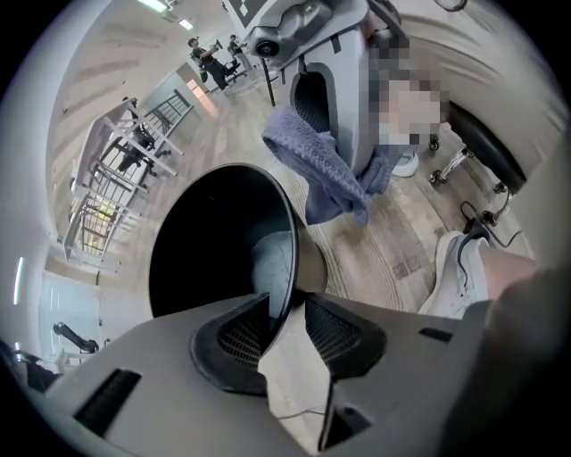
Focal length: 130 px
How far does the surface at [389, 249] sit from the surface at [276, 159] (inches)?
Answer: 19.2 in or so.
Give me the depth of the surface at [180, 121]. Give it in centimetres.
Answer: The depth is 227.7 cm.
